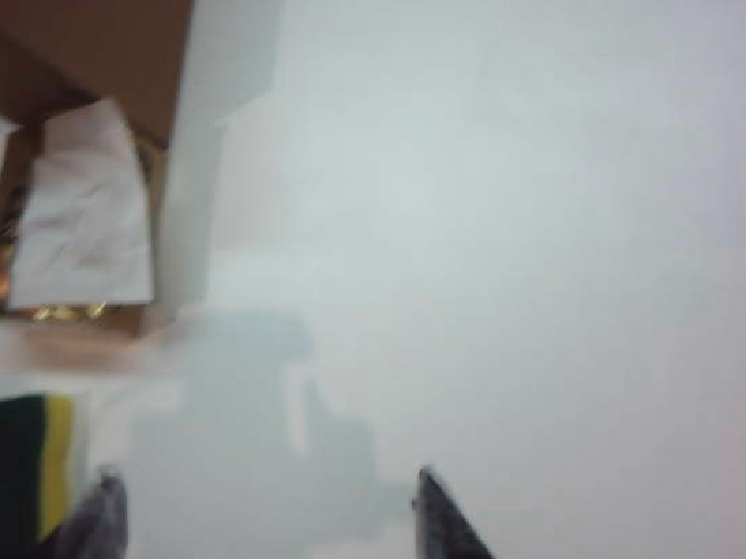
**Gripper-to-brown cardboard box located at column 47, row 12 alignment offset, please. Answer in m. Digits only. Use signs: + is right and up.**
-0.158, 0.006

